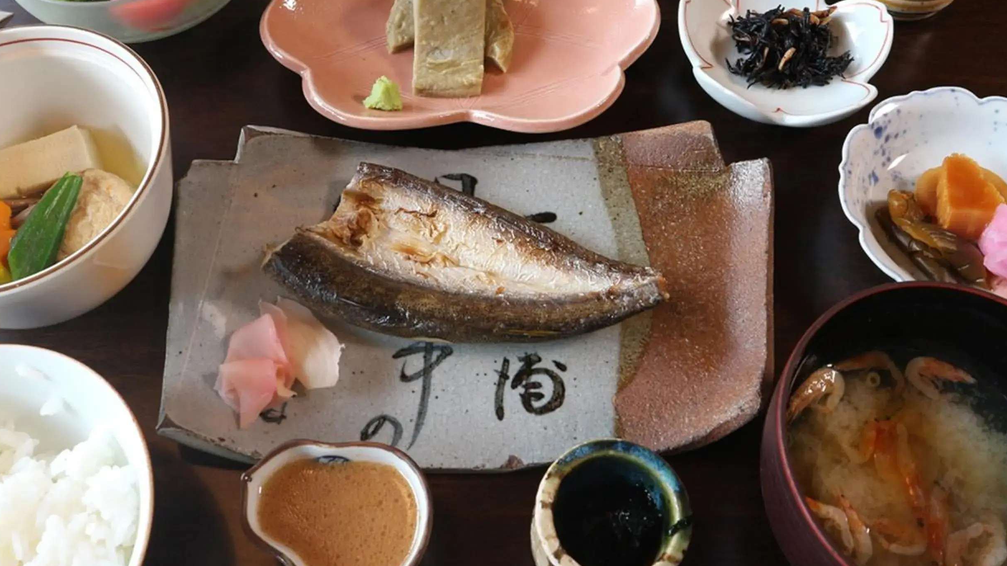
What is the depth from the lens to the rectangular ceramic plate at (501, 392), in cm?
39.5
